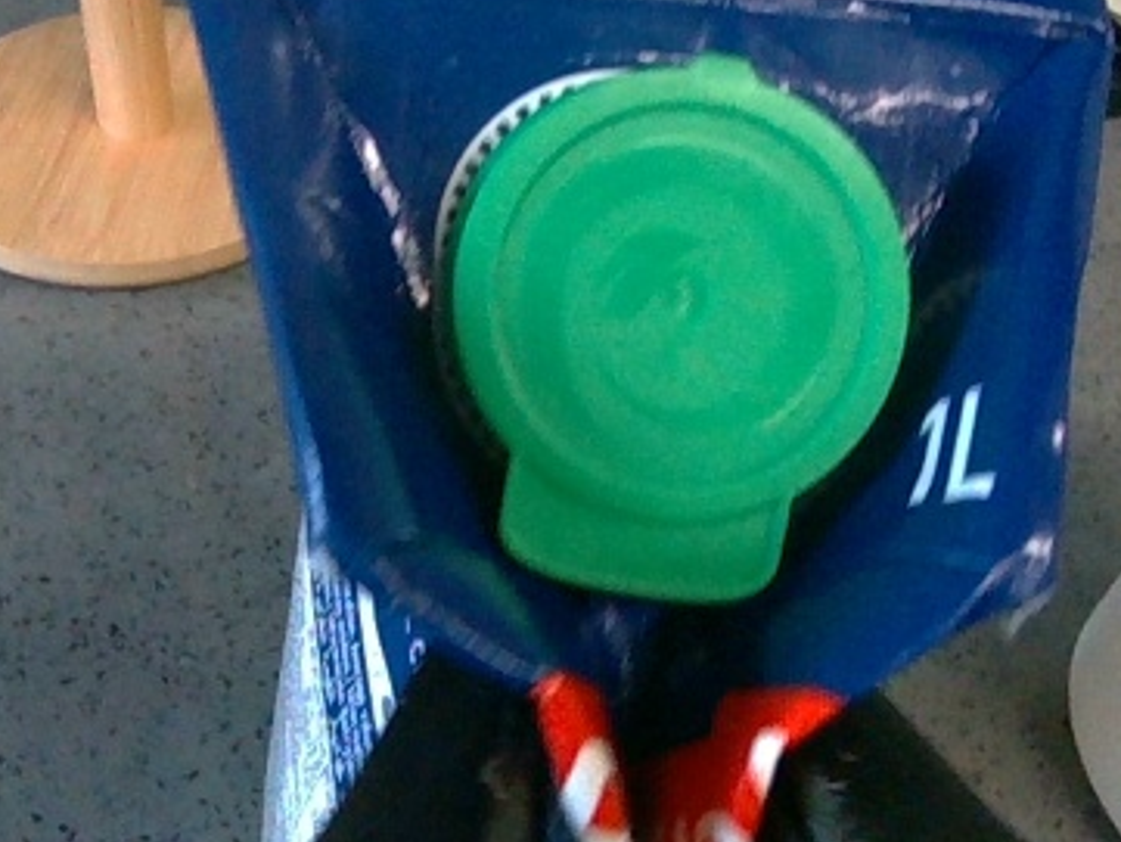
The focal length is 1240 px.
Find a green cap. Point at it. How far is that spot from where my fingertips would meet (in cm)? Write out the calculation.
Where the fingertips would meet: pixel (587, 529), depth ≈ 10.2 cm
Green cap: pixel (681, 293), depth ≈ 7.9 cm
Forward = object depth − fingertip depth = 7.9 − 10.2 = -2.3 cm
Right of the fingertips ≈ 0.4 cm
Down from the fingertips ≈ -2.0 cm
Distance = √(forward² + right² + down²) = √((-2.3)² + 0.4² + (-2.0)²) = 3.1 cm
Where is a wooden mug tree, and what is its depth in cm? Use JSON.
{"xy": [66, 153], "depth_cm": 35.3}
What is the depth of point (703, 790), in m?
0.072
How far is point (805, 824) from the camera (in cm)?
6.8
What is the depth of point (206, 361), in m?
0.316
